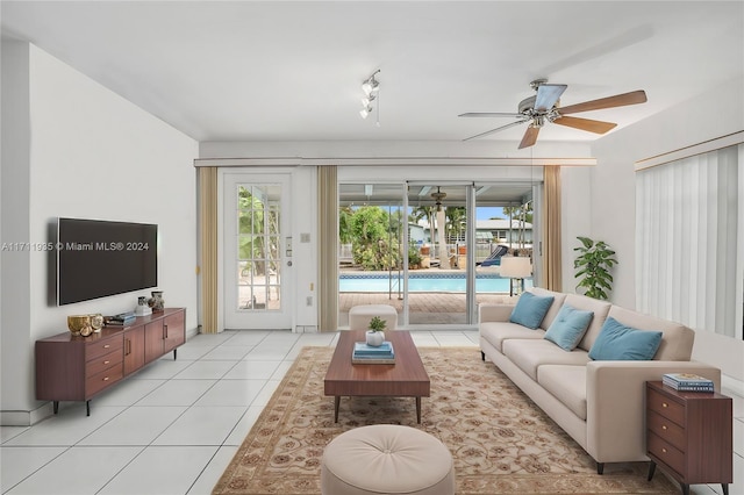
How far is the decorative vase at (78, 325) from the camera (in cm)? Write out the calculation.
Edges: (67, 326), (92, 326)
Real size ~ 18.7 cm
Size in pixels = 92 - 67 = 25 px
Focal length ~ 400 px
Depth = focal length * real size / size in pixels = 400 * 18.7 / 25 = 299.2 cm
